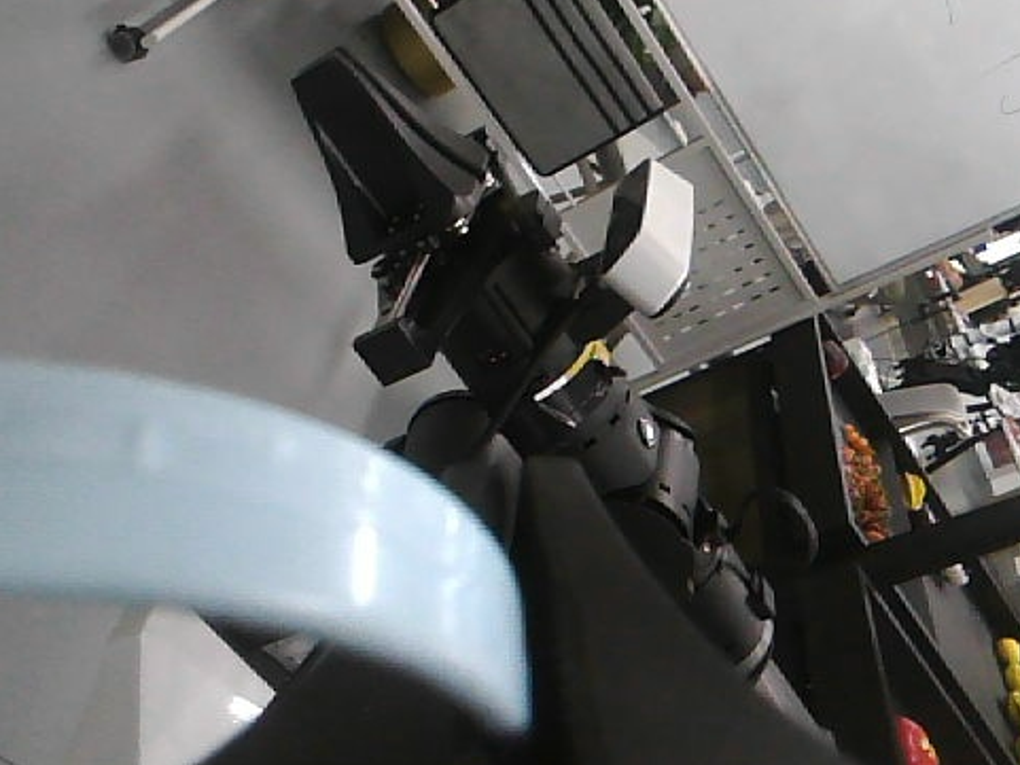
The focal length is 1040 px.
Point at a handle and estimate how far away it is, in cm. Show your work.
Pixel: (181, 509)
Edges: (180, 608), (228, 395)
Size in the image = √((228 - 180)² + (608 - 395)²) = 218 px
Actual size ≈ 1.3 cm
Distance from the camera = focal length × actual size / size in the image = 1040 × 1.3 / 218 = 6.2 cm
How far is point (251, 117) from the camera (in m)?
2.127
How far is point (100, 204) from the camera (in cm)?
165.0
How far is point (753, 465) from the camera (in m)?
2.026
